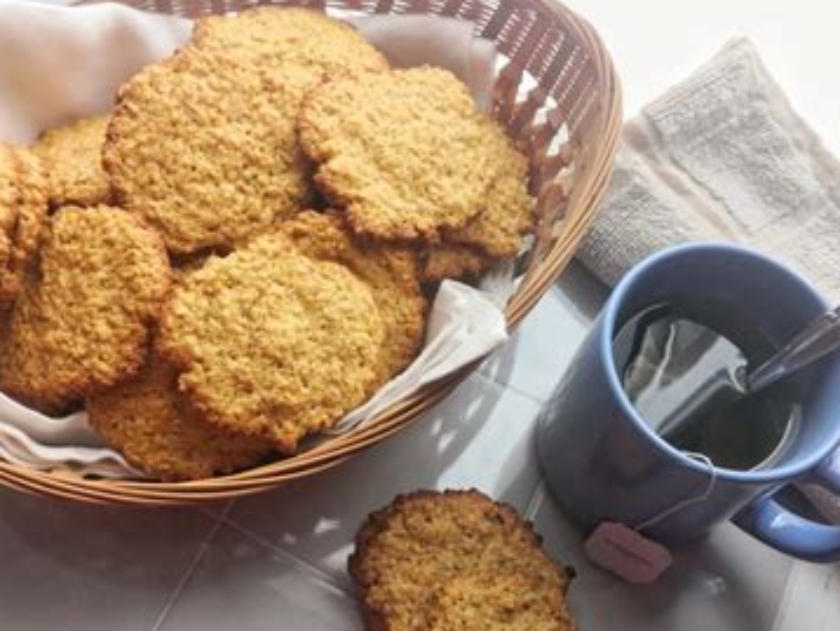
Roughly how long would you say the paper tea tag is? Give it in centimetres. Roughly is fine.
about 3cm
